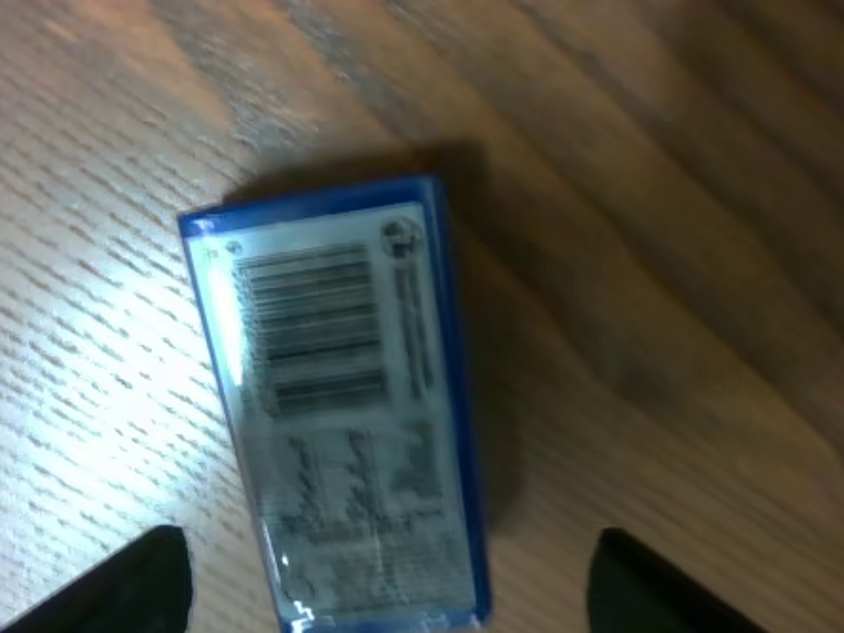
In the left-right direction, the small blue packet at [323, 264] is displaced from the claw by 8 mm to the left.
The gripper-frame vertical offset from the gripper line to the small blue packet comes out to 44 mm up.
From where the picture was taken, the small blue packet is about 87 mm away.
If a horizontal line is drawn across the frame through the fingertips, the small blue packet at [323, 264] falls above it.
